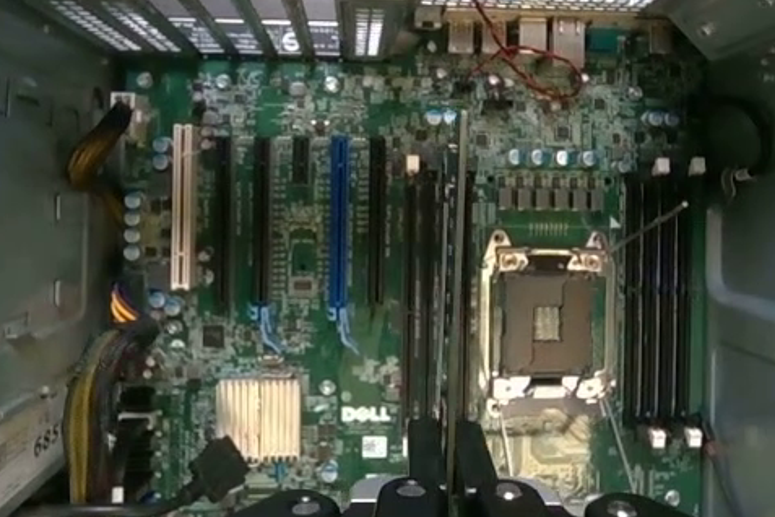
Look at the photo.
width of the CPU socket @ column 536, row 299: 7.6 centimetres.
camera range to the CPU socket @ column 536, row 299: 35.6 centimetres.
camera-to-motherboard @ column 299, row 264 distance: 35.0 centimetres.
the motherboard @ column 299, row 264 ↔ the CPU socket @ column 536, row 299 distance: 13.3 centimetres.
